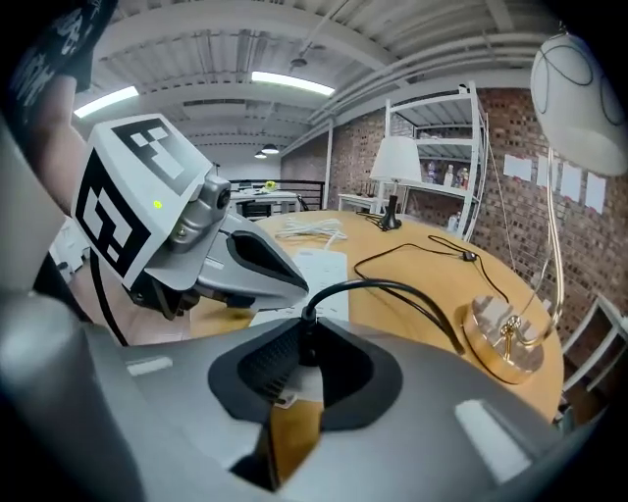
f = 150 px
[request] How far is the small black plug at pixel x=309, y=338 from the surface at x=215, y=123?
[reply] 495.8 centimeters or so.
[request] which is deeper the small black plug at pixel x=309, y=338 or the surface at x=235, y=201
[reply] The surface at x=235, y=201, it's more distant.
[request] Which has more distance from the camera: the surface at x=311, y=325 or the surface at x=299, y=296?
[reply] The surface at x=299, y=296, by depth.
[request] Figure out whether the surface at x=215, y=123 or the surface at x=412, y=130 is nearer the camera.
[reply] The surface at x=412, y=130 sits closer.
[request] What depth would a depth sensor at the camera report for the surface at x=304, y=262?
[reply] Maybe 22.6 centimeters.
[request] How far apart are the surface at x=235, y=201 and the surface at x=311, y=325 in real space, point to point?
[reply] I'd say 154.3 centimeters.
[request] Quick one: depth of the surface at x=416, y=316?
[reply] About 15.9 centimeters from the camera.
